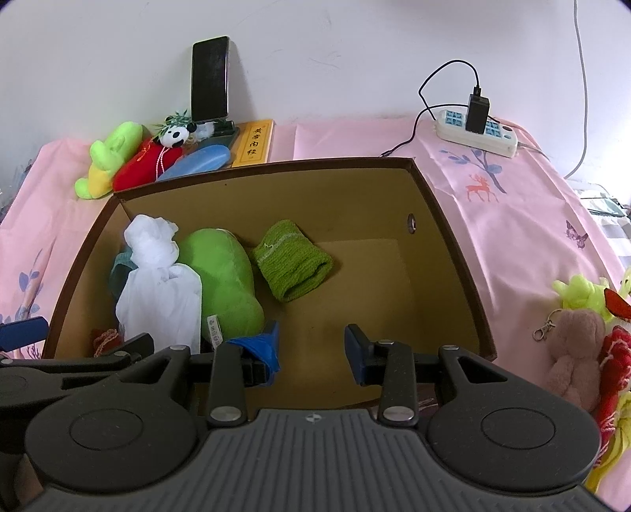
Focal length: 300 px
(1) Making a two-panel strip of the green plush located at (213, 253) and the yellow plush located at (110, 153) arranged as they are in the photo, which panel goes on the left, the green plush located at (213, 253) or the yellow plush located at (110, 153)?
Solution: the yellow plush
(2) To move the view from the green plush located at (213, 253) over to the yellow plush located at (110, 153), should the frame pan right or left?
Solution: left
